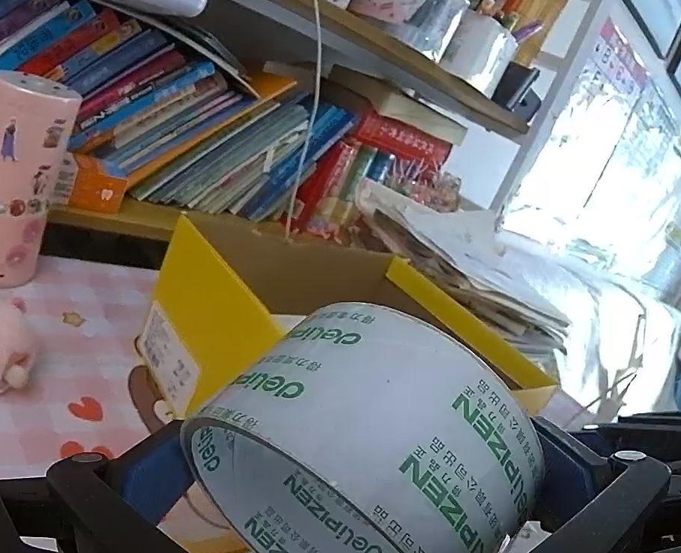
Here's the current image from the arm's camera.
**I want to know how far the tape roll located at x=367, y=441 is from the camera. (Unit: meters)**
0.095 metres

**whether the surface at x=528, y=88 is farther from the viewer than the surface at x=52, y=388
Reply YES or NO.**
YES

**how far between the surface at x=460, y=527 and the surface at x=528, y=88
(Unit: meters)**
0.802 metres

